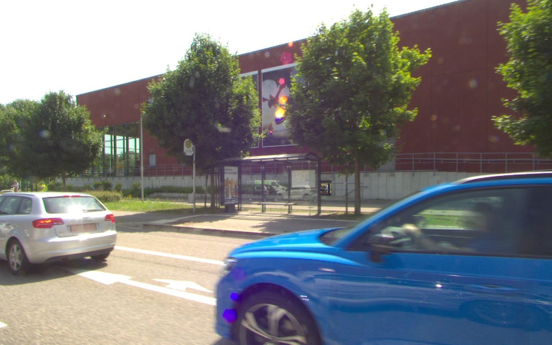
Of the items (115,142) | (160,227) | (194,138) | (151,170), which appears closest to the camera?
(160,227)

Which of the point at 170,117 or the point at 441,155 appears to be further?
the point at 441,155

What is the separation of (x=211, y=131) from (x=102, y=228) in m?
10.0

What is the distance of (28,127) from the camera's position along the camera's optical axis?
24593mm

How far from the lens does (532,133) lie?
10610 millimetres

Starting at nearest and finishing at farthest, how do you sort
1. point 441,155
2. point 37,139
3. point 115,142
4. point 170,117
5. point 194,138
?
point 170,117 < point 194,138 < point 441,155 < point 37,139 < point 115,142

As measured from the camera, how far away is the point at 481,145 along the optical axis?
71.5 feet

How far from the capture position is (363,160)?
1418 cm

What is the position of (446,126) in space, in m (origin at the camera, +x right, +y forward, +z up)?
(10.89, 22.69, 2.79)

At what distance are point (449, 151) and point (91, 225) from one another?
72.2 ft

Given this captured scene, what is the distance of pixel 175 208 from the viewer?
18.2m

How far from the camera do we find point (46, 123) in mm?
23431

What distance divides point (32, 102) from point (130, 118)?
34.6ft

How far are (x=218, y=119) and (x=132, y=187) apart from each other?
1799 centimetres

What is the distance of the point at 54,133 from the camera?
78.2 ft

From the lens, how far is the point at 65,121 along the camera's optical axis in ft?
79.0

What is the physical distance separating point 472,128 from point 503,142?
1.80 metres

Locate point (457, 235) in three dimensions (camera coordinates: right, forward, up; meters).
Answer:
(1.77, 3.43, -0.59)

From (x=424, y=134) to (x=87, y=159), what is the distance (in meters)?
24.3

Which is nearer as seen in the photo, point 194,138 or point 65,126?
point 194,138

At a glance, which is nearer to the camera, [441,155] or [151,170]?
[441,155]

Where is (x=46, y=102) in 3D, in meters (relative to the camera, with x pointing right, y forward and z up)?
(-16.67, 23.91, 4.90)

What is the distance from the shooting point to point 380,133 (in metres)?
14.5
